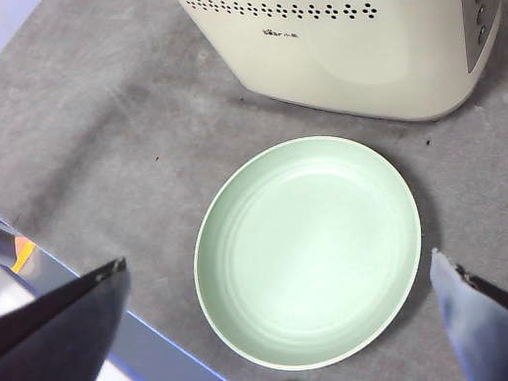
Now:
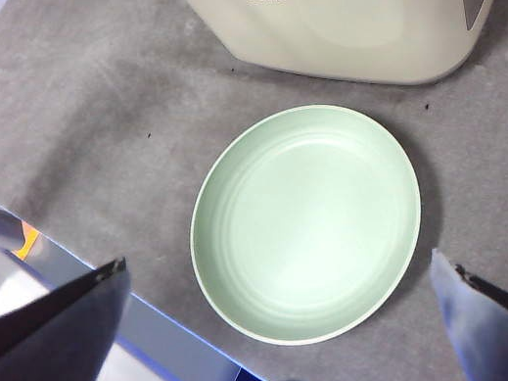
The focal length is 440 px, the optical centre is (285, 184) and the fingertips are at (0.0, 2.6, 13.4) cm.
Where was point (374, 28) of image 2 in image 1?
[381, 67]
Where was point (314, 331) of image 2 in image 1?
[313, 357]
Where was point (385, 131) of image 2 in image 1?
[387, 164]
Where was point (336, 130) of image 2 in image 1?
[340, 161]
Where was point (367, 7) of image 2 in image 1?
[376, 47]
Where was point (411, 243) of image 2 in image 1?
[411, 273]
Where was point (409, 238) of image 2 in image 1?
[409, 268]
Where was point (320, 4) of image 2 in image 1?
[332, 43]
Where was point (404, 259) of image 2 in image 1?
[404, 288]
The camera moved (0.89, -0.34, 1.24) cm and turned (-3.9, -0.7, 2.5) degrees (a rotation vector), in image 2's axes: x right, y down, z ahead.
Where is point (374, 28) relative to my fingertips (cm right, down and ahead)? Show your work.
Match in image 1: (381, 67)
Lens distortion: small
With the camera's turn undone = (381, 67) rotated by (3.9, 0.7, -2.5) degrees = (383, 30)
Shift in x = 383 - 374 = 9 px, too small to triangulate
Depth by eye ≈ 31.0 cm
Right of the camera = (x - centre x) · depth / focal length = (374 - 285) · 31.0 / 440 = 6.3 cm
Down from the camera = (y - centre y) · depth / focal length = (28 - 184) · 31.0 / 440 = -11.0 cm
From the fingertips = (right, down, depth) - fingertips = (6.3, -11.0, 31.0) - (0.0, 2.6, 13.4) = (6.3, -13.6, 17.6) cm
Between the fingers? no
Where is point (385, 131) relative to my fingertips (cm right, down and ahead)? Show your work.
Match in image 1: (387, 164)
Lens distortion: small
With the camera's turn undone = (387, 164) rotated by (3.9, 0.7, -2.5) degrees = (392, 129)
Shift in x = 392 - 385 = 7 px, too small to triangulate
Depth by eye ≈ 35.4 cm
Right of the camera = (x - centre x) · depth / focal length = (385 - 285) · 35.4 / 440 = 8.0 cm
Down from the camera = (y - centre y) · depth / focal length = (131 - 184) · 35.4 / 440 = -4.3 cm
From the fingertips = (right, down, depth) - fingertips = (8.0, -4.3, 35.4) - (0.0, 2.6, 13.4) = (8.0, -6.9, 22.0) cm
Between the fingers? no
